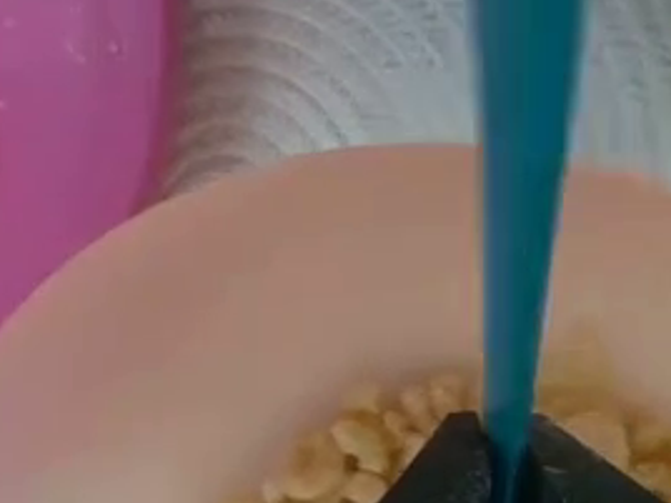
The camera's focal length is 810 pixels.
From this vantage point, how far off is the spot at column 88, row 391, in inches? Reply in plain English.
The spot at column 88, row 391 is at a depth of 5.4 inches.
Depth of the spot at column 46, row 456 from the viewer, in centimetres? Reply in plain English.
Along the camera's viewing axis, the spot at column 46, row 456 is 14.1 centimetres out.
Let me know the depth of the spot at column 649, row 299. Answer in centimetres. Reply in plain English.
The range from the camera to the spot at column 649, row 299 is 12.6 centimetres.
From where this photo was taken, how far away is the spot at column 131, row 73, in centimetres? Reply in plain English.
In this image, the depth of the spot at column 131, row 73 is roughly 17.8 centimetres.
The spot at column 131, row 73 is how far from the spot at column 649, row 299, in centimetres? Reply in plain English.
The actual distance between the spot at column 649, row 299 and the spot at column 131, row 73 is close to 11.4 centimetres.
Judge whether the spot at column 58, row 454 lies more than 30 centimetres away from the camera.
No
